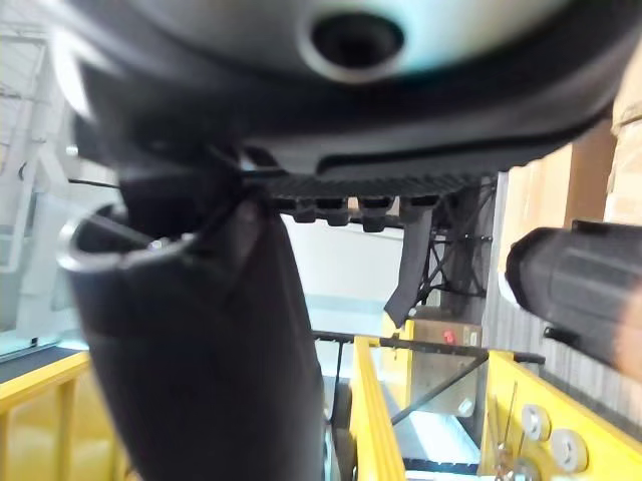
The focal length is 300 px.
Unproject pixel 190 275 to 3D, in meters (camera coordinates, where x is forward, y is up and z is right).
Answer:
(0.048, -0.005, -0.022)

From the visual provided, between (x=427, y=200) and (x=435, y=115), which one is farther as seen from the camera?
(x=427, y=200)

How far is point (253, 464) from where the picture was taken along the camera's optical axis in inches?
2.36

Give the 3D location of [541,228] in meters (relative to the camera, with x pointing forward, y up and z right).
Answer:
(0.090, 0.005, 0.063)

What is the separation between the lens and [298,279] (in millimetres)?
68

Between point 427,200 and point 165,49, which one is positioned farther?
point 427,200

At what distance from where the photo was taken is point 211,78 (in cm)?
4.7

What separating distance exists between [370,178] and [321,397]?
53mm

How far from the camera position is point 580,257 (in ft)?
0.236

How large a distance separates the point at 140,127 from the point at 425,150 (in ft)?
0.167

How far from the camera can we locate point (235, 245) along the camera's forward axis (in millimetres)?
53

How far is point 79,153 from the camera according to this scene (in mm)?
59

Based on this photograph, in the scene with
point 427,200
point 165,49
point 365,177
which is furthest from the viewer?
point 427,200

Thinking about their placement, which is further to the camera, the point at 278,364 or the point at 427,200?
the point at 427,200

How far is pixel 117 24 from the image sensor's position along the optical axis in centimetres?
4.1

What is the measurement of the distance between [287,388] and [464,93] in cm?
6.2

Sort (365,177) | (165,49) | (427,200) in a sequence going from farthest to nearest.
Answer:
(427,200) > (365,177) > (165,49)

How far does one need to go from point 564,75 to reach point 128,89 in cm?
6.9

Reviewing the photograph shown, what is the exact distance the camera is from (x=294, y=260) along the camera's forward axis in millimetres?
67

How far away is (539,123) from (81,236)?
0.256 ft

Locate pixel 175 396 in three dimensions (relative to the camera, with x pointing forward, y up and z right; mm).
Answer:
(52, -26, -26)

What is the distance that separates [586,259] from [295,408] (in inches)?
2.90

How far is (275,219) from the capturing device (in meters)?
0.062
